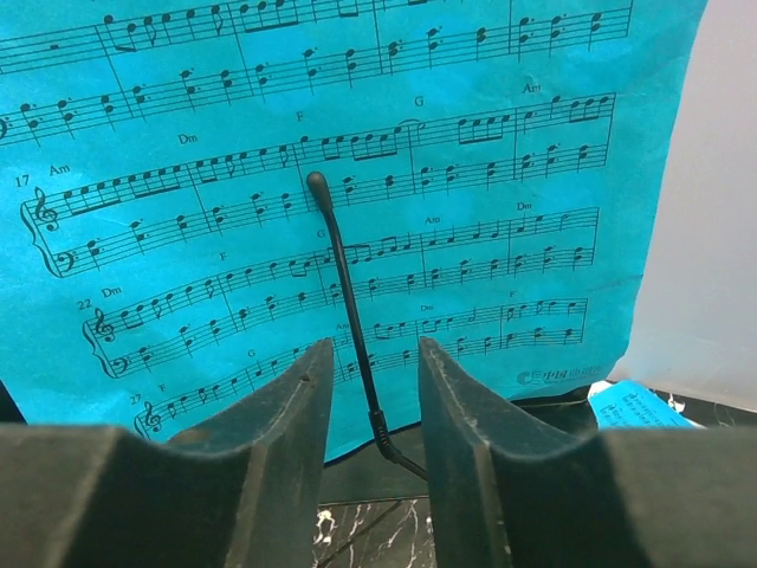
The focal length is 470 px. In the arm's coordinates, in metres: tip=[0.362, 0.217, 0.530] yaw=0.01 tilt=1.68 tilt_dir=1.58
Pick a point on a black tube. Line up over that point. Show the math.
Black tube: pixel (316, 182)
Going straight down, the gripper lands at: (380, 419)
Gap right in the image ≈ -0.015 m
Gap up in the image ≈ 0.026 m
Image right, in the arm's axes = (cos(yaw), sin(yaw)) = (cos(0.01), sin(0.01)) = (1.000, 0.010)
Image up, in the arm's axes = (-sin(yaw), cos(yaw)) = (-0.010, 1.000)
Move = gap right · image right + gap up · image up = -0.015 · (1.000, 0.010) + 0.026 · (-0.010, 1.000) = (-0.015, 0.026) m
Target = tip + move = (0.362, 0.217) + (-0.015, 0.026) = (0.347, 0.243) m
Length of the move = √((-0.015)² + 0.026²) = 0.030 m
Lined up to begin with (within 0.02 m)? 0.030 ≥ 0.02, so no
